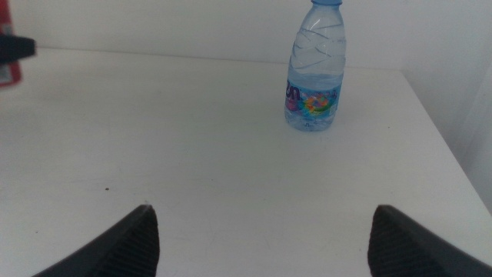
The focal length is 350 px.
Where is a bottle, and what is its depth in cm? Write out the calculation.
Pixel: (317, 64)
Opposite edges: (290, 61), (343, 68)
Size in the image = √((343 − 290)² + (68 − 61)²) = 53 px
True size ≈ 6.2 cm
Distance from the camera = focal length × true size / size in the image = 350 × 6.2 / 53 = 40.9 cm
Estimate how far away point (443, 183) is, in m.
0.375
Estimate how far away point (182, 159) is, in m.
0.388
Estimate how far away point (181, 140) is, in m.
0.417
